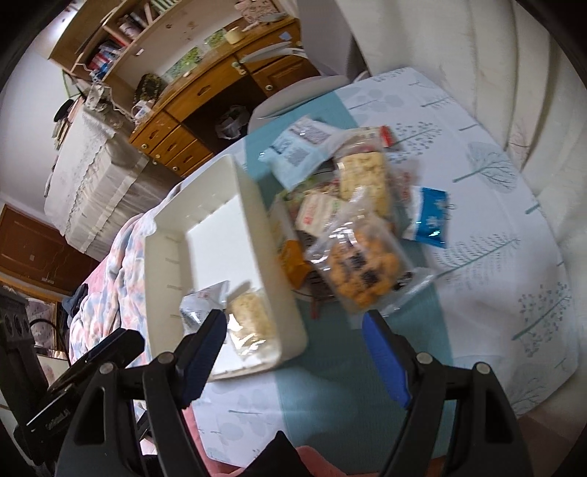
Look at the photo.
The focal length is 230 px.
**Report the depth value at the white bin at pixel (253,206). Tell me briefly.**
Somewhere near 31.0 centimeters.

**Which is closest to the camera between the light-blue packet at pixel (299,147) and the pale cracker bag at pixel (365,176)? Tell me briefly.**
Should be the pale cracker bag.

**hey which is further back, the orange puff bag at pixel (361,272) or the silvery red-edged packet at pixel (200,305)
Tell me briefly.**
The silvery red-edged packet is further away.

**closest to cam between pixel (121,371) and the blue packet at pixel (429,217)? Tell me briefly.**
It looks like pixel (121,371) is nearer.

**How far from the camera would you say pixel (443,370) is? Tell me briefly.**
The depth is 6.2 centimeters.

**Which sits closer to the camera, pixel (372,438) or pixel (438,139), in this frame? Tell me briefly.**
Pixel (372,438), by the look of it.

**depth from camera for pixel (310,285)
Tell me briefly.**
Somewhere near 29.4 centimeters.

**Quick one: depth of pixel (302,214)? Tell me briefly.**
Roughly 28.8 centimeters.

